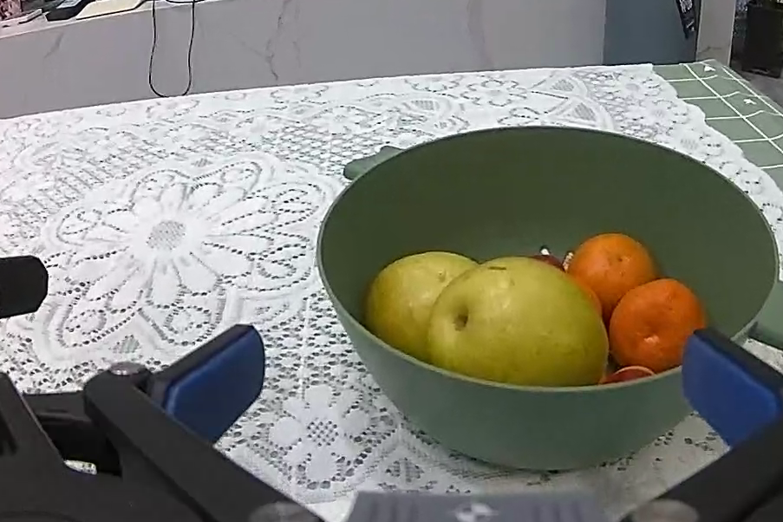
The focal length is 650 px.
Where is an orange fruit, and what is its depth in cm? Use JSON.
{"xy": [651, 323], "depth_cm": 27.9}
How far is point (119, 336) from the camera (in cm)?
32.0
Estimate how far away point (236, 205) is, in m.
0.446
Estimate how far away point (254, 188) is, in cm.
47.0
